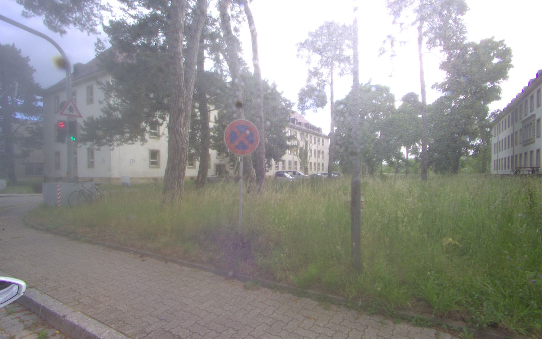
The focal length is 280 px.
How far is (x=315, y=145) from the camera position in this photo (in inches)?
3034

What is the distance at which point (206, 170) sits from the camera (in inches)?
720

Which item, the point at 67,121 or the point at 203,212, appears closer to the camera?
the point at 203,212

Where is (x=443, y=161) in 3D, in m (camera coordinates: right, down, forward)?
(27.69, -1.99, 44.48)

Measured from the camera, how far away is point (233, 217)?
5640 millimetres

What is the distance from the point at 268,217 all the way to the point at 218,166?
40.2m

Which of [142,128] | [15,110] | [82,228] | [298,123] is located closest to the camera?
[82,228]

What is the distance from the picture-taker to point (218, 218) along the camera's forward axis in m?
5.16

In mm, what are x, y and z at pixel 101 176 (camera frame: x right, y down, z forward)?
(-18858, 196, 30742)

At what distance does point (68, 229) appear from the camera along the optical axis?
6.55 metres

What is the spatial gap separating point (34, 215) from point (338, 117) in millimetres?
45856

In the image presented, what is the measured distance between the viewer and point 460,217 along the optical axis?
3763 mm

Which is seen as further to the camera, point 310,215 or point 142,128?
point 142,128

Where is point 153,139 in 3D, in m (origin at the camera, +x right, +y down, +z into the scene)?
(-14.42, -4.14, 33.76)

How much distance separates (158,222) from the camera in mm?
5637

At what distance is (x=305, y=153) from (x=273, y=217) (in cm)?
6686

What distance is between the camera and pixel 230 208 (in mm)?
5239

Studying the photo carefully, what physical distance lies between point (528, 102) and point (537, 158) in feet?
31.4

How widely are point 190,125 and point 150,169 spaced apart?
2860 centimetres

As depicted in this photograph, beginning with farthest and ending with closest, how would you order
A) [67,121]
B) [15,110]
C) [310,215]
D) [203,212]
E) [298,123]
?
1. [298,123]
2. [67,121]
3. [15,110]
4. [203,212]
5. [310,215]

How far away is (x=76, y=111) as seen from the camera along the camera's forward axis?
11.4 m

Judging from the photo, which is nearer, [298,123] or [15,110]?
[15,110]

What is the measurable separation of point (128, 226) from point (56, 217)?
11.9ft
